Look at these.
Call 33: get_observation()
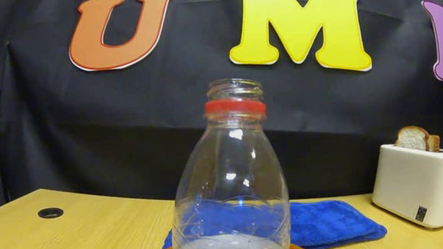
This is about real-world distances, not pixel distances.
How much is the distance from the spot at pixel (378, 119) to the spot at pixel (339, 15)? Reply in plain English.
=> Taking depth into account, the spot at pixel (378, 119) and the spot at pixel (339, 15) are 30.0cm apart.
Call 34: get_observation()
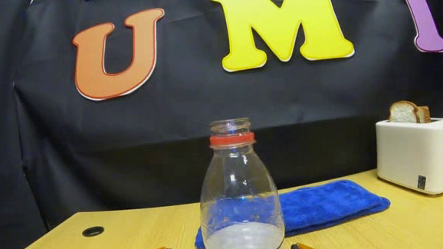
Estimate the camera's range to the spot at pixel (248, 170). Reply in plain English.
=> Measured from the camera, the spot at pixel (248, 170) is 14.3cm away.
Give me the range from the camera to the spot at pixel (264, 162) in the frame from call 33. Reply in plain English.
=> The scene depth at the spot at pixel (264, 162) in the frame from call 33 is 10.2cm.
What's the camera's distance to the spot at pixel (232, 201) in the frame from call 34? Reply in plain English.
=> The spot at pixel (232, 201) in the frame from call 34 has a depth from the camera of 13.6cm.
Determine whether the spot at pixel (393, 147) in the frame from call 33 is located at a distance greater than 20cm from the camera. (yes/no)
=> Yes.
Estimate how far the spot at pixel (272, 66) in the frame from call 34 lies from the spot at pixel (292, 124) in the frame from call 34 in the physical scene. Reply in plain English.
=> The distance of the spot at pixel (292, 124) in the frame from call 34 from the spot at pixel (272, 66) in the frame from call 34 is about 16.2cm.
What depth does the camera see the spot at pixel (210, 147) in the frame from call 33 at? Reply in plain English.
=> The range from the camera to the spot at pixel (210, 147) in the frame from call 33 is 10.6cm.
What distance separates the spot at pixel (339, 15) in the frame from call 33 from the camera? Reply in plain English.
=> The spot at pixel (339, 15) in the frame from call 33 is at a depth of 48.8cm.
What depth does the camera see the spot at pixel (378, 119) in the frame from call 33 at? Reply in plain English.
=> The depth of the spot at pixel (378, 119) in the frame from call 33 is 47.1cm.
